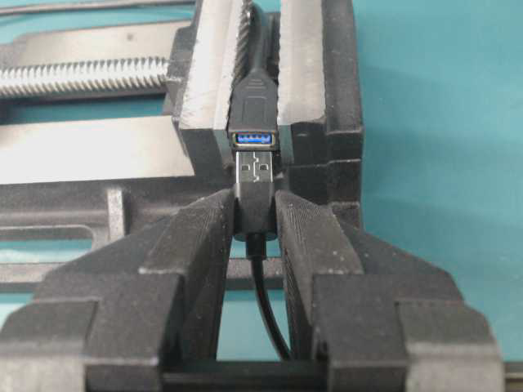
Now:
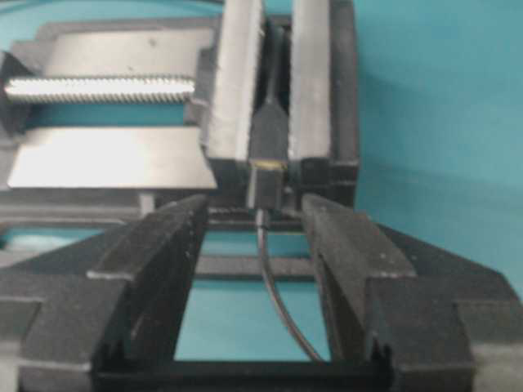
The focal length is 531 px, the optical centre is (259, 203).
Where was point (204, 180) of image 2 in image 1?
[181, 168]
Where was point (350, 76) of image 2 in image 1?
[348, 44]
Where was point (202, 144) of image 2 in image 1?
[175, 120]
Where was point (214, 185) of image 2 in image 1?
[192, 172]
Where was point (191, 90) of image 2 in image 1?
[166, 71]
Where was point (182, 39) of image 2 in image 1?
[162, 32]
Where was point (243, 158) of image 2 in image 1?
[222, 128]
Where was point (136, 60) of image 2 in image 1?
[111, 55]
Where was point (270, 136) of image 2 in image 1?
[254, 104]
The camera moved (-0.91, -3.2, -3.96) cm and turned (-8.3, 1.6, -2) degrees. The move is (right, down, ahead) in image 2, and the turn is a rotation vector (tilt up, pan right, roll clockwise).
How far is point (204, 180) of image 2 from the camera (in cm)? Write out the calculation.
Match in image 1: (181, 168)
Lens distortion: small
With the camera's turn undone = (181, 168) rotated by (8.3, -1.6, 2) degrees = (167, 86)
Disparity in y = 86 - 180 = -94 px
Pixels from centre = 86 - 203 = -117 px
Depth = (focal length * move down - pixels from centre * move ahead) / disparity = (531 * (-3.2) - (-117) * (-3.96)) / (-94) = (-1699.2 - 463.32) / (-94) = -2162.52 / (-94) = 23.0 cm
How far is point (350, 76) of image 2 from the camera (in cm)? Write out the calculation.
Match in image 1: (348, 44)
Lens distortion: small
With the camera's turn undone = (348, 44) rotated by (8.3, -1.6, 2) degrees = (345, -40)
Disparity in y = -40 - 76 = -116 px
Pixels from centre = -40 - 203 = -243 px
Depth = (focal length * move down - pixels from centre * move ahead) / disparity = (531 * (-3.2) - (-243) * (-3.96)) / (-116) = (-1699.2 - 962.28) / (-116) = -2661.48 / (-116) = 22.9 cm
